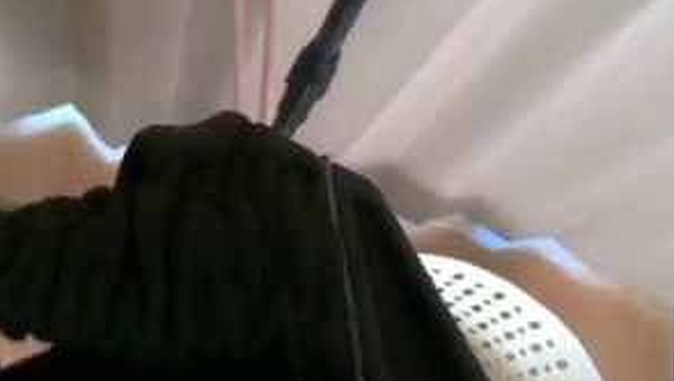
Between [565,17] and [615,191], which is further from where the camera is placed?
[615,191]

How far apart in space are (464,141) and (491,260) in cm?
40.5

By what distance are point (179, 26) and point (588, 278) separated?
1001mm

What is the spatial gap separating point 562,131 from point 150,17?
0.626 m

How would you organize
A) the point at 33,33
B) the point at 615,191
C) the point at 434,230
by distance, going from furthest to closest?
1. the point at 434,230
2. the point at 615,191
3. the point at 33,33

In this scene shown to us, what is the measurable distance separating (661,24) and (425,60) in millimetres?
280

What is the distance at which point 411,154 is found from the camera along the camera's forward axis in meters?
1.329

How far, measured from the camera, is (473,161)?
49.87 inches

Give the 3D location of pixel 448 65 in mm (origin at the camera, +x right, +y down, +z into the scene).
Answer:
(147, -168, 1043)

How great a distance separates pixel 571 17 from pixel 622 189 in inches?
17.84

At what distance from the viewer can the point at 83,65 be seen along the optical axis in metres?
1.168

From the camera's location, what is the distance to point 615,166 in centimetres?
122.8

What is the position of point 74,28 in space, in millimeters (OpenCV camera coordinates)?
(-399, -246, 1105)

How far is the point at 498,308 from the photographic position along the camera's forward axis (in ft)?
3.991

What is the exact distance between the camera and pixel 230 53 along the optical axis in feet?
3.564

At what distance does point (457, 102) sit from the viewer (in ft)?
3.798

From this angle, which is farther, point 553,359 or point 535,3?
point 553,359

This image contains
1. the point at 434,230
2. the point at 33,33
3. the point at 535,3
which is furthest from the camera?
the point at 434,230

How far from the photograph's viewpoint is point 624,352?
5.151ft

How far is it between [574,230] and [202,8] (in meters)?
0.833

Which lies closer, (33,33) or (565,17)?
(565,17)

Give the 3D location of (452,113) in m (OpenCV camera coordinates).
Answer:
(0.174, -0.117, 1.182)

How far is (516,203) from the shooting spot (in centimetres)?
140.9
